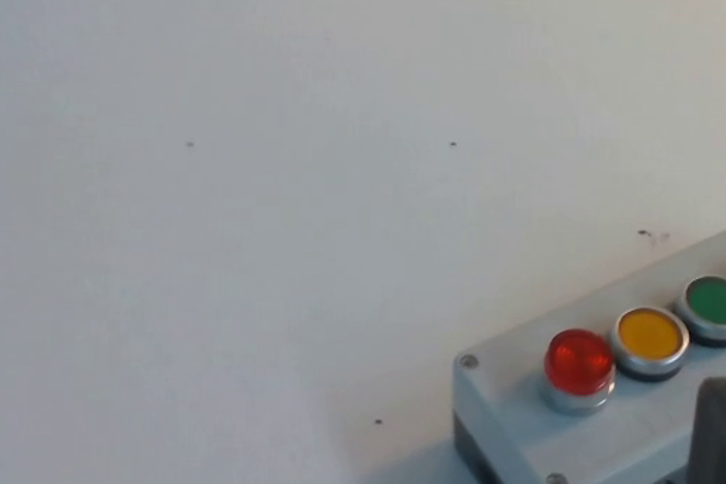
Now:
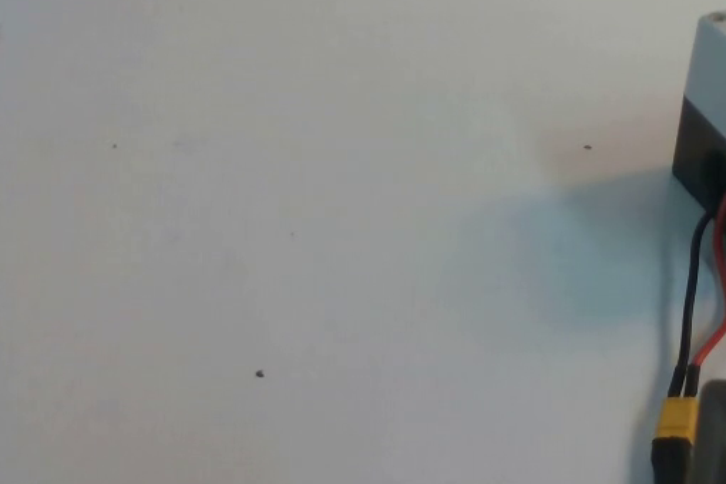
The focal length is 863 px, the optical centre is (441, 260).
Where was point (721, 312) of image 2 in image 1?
out of view
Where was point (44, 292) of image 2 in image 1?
out of view
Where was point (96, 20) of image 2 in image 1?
out of view
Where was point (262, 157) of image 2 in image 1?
out of view
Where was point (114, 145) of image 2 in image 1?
out of view
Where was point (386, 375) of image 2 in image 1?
out of view
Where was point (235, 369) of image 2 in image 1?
out of view
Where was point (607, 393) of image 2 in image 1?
out of view
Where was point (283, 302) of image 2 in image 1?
out of view
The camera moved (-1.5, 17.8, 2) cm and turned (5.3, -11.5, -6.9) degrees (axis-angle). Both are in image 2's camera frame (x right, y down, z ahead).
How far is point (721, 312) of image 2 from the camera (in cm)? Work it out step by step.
Same point in image 1: out of view, so can't triangulate
Depth ≈ 30.8 cm
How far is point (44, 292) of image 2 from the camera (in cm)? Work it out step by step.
Same point in image 1: out of view, so can't triangulate
Depth ≈ 35.3 cm
